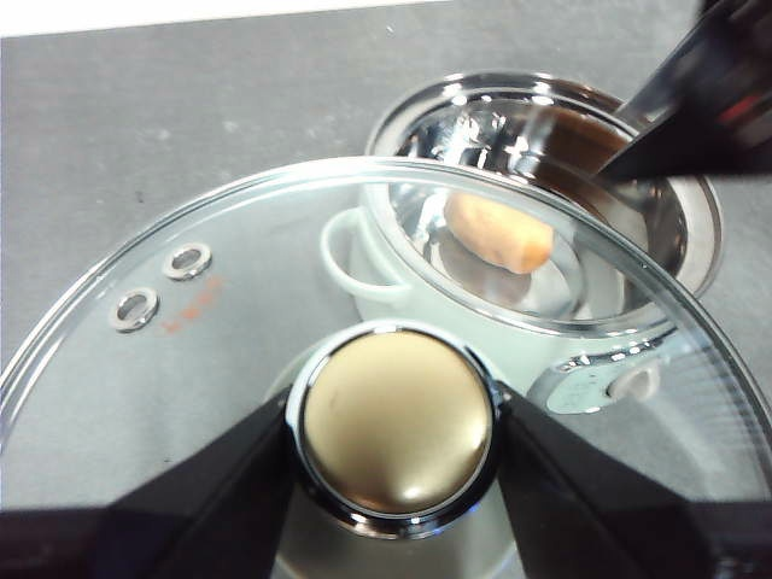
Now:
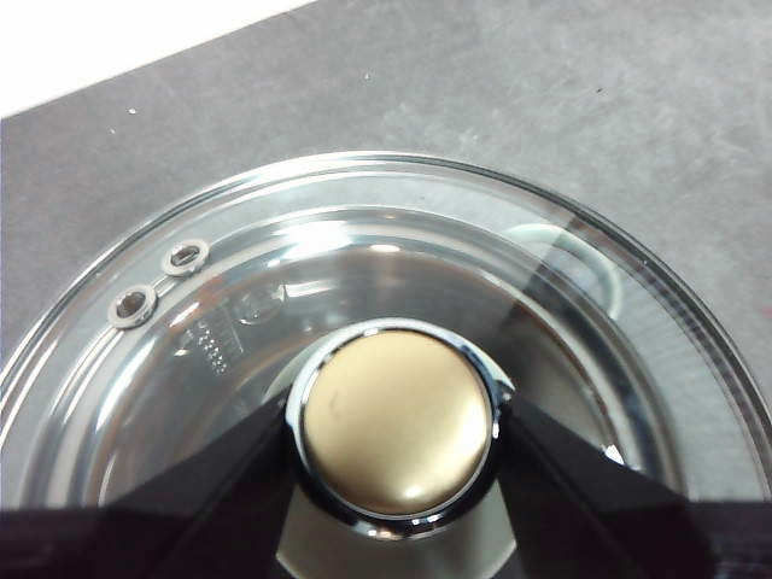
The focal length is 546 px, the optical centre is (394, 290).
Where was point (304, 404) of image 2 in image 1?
moved
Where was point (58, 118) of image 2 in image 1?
[337, 20]
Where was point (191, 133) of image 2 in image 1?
[423, 51]
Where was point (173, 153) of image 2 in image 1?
[409, 60]
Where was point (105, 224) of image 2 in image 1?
[358, 89]
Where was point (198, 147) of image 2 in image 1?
[427, 61]
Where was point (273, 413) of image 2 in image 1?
on the gripper
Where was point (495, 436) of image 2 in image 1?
moved
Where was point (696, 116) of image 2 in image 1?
out of view
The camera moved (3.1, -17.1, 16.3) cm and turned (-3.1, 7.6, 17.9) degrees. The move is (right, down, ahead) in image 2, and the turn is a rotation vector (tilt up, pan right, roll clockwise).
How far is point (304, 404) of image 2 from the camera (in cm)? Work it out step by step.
Same point in image 1: it moved, so can't triangulate
Estimated depth ~ 11.0 cm
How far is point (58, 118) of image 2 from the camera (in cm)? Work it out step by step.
Same point in image 1: (337, 20)
Lens distortion: small
With the camera's turn undone = (337, 20) rotated by (3.1, -7.6, -17.9) degrees = (170, 17)
Shift in x = 170 - 58 = 112 px
Pixels from centre = 170 - 394 = -224 px
Depth = (focal length * move right - pixels from centre * move ahead) / shift = (546 * 3.1 - (-224) * 16.3) / 112 = (1692.6 - (-3651.2)) / 112 = 5343.8 / 112 = 47.7 cm
